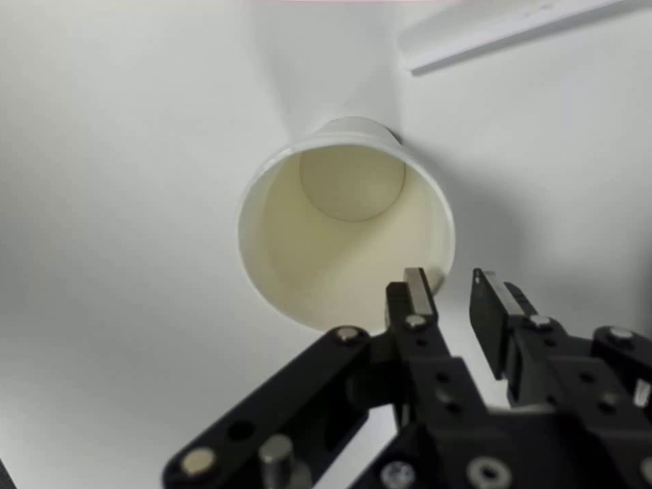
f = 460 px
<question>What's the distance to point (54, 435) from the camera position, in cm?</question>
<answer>Estimated at 35.5 centimeters.</answer>
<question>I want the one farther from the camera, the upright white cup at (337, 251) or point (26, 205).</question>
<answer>Point (26, 205) is the more distant one.</answer>
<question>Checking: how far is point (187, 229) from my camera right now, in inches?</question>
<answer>It's 10.6 inches away.</answer>
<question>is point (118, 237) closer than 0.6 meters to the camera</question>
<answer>yes</answer>
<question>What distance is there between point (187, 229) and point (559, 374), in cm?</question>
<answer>They're about 22.1 centimeters apart.</answer>
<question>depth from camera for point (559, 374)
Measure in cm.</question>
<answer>I'd say 9.2 centimeters.</answer>
